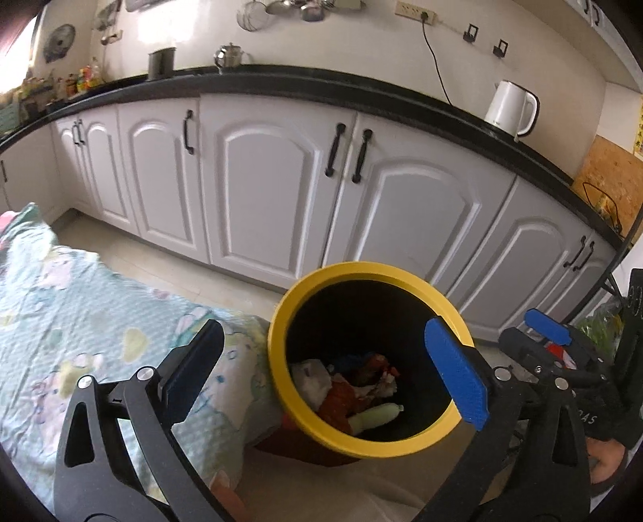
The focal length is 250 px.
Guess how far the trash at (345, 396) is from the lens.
36.5 cm from the camera.
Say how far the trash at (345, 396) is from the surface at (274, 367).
Straight line: 20.0 cm.
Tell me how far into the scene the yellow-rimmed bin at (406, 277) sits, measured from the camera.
36.6 cm or so.
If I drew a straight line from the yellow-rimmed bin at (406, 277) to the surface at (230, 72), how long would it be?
It comes to 103.5 cm.
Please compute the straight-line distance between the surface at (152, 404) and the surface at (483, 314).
That's roughly 90.9 cm.
